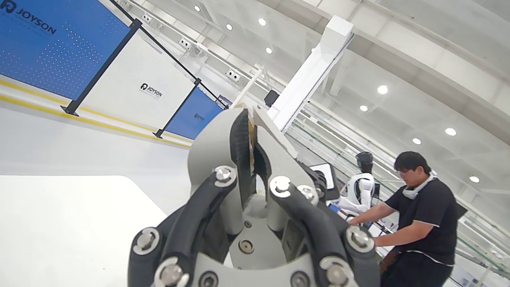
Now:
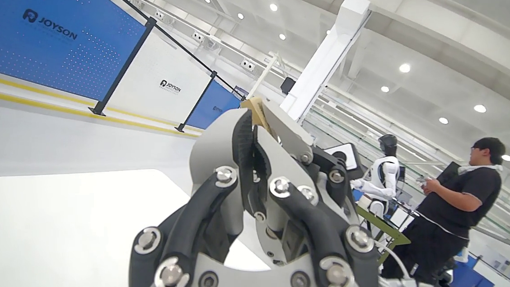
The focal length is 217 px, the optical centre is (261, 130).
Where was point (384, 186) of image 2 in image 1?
[359, 203]
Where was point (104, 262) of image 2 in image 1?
[53, 276]
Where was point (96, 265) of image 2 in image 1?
[45, 279]
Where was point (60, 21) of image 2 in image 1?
[40, 14]
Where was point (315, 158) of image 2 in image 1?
moved
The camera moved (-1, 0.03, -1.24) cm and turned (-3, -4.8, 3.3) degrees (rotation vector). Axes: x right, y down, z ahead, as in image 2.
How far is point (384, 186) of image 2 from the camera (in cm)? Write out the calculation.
Same point in image 1: (359, 203)
Lens distortion: small
Without the rotation = (359, 203) rotated by (3, 4.8, -3.3) degrees = (384, 187)
Disparity in y = 187 − 186 = 1 px, too small to triangulate
Estimated depth ≈ 220.4 cm
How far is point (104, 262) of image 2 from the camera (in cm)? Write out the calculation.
Same point in image 1: (53, 276)
Lens distortion: too large to triangulate
Estimated depth ≈ 31.9 cm
